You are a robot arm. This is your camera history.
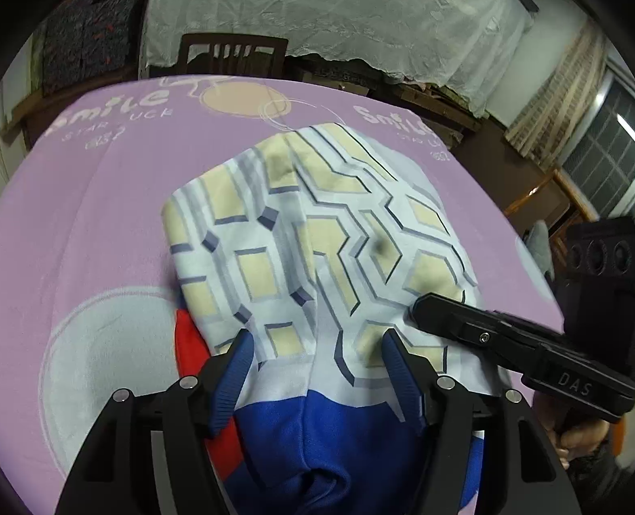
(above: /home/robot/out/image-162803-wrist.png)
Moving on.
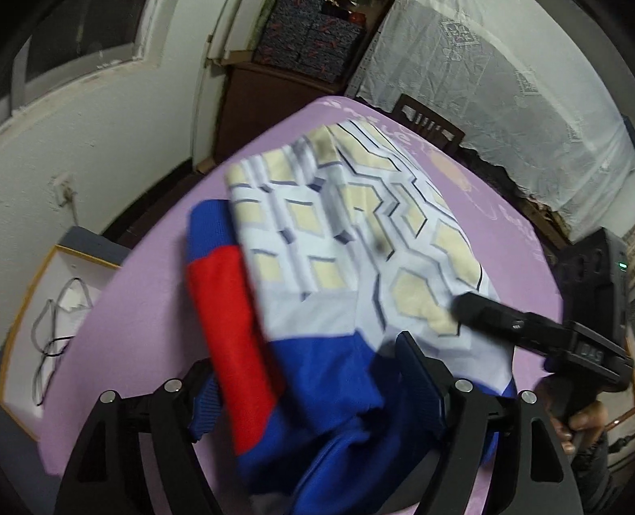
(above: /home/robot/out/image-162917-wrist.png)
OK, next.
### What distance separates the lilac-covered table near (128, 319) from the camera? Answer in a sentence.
In this image, the depth of the lilac-covered table near (128, 319) is roughly 119 mm.

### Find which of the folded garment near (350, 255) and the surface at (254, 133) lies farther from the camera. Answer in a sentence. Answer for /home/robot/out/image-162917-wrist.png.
Ranking the folded garment near (350, 255) and the surface at (254, 133) by depth, the farther comes out as the surface at (254, 133).

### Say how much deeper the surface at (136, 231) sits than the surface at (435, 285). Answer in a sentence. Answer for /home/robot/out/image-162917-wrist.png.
The depth offset of the surface at (136, 231) relative to the surface at (435, 285) is 845 mm.

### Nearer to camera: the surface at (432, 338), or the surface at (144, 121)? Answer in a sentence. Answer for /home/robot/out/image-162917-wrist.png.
Checking the surface at (432, 338) against the surface at (144, 121), the one with less depth is the surface at (432, 338).

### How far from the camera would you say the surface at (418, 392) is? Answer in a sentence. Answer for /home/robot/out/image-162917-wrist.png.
The distance between the lens and the surface at (418, 392) is 80 mm.

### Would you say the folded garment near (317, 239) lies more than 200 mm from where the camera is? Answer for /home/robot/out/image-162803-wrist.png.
no

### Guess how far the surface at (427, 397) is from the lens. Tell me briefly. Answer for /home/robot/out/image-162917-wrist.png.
The scene depth at the surface at (427, 397) is 73 mm.

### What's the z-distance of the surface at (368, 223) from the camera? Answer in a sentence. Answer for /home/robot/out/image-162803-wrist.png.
Looking through the camera, the surface at (368, 223) is about 132 mm away.

